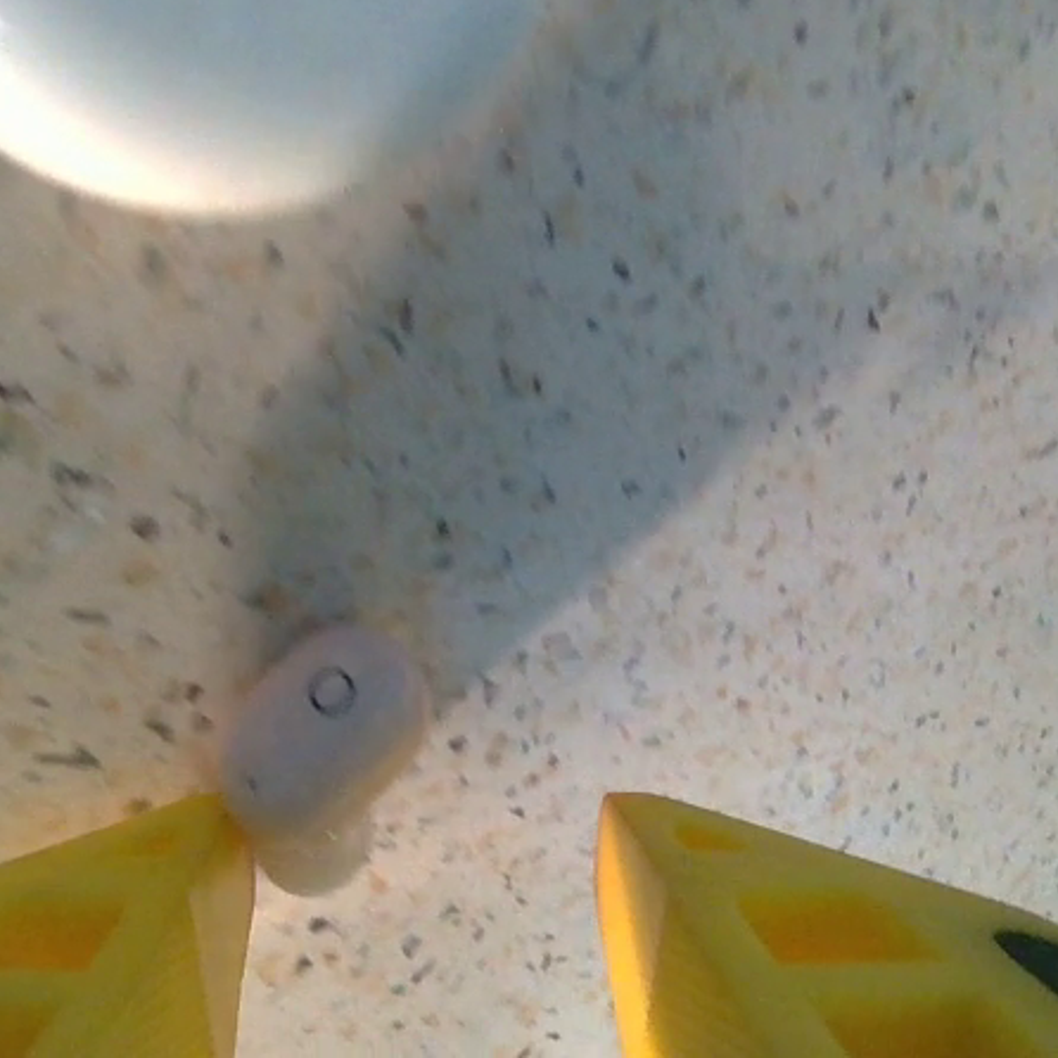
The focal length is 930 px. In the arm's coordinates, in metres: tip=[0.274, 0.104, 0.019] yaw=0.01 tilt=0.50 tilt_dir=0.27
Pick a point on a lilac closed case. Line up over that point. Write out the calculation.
Lilac closed case: at (328, 731)
Going straight down, the gripper lands at: (383, 790)
Gap right in the image: about -0.009 m
Gap up in the image: about 0.014 m
Image right, in the arm's axes = (cos(yaw), sin(yaw)) = (cos(0.01), sin(0.01)) = (1.000, 0.010)
Image up, in the arm's axes = (-sin(yaw), cos(yaw)) = (-0.010, 1.000)
Move = gap right * image right + gap up * image up = -0.009 * (1.000, 0.010) + 0.014 * (-0.010, 1.000) = (-0.009, 0.014) m
Goal = tip + move = (0.274, 0.104) + (-0.009, 0.014) = (0.265, 0.118) m
Distance to move = sqrt((-0.009)^2 + 0.014^2) = 0.017 m
Lined up before the move (within 0.02 m)? 0.017 < 0.02, so yes
